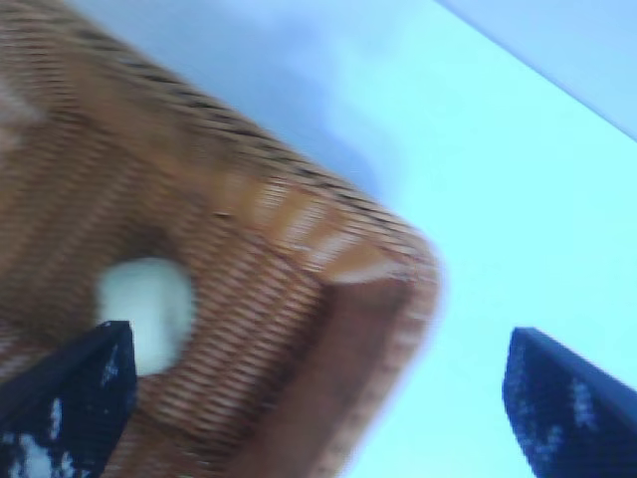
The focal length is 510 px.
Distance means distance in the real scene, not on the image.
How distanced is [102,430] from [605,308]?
0.300m

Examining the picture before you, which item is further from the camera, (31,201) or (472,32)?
(472,32)

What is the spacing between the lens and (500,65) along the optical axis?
1.061 feet

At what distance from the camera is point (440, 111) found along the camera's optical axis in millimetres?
316

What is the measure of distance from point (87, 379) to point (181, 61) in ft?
0.810

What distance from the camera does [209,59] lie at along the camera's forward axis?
1.007 feet

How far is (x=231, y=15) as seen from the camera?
31.1 cm

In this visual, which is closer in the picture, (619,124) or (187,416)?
(187,416)

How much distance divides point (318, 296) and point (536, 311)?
13.3cm

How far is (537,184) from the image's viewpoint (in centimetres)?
31.8

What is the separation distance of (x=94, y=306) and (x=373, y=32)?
0.745 feet

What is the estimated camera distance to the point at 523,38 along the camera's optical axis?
33.0 cm

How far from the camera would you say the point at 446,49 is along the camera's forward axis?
0.321 metres

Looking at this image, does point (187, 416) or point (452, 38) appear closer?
point (187, 416)

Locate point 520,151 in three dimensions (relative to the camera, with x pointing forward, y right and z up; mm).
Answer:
(319, 123, 47)

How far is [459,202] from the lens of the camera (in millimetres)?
312

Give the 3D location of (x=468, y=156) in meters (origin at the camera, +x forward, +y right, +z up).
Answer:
(0.315, 0.090, 0.044)

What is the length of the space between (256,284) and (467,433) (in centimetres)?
15.0

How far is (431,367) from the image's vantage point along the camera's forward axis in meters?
0.302

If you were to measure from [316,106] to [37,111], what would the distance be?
151 millimetres

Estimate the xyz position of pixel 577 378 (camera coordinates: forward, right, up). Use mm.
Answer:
(94, 47, -28)
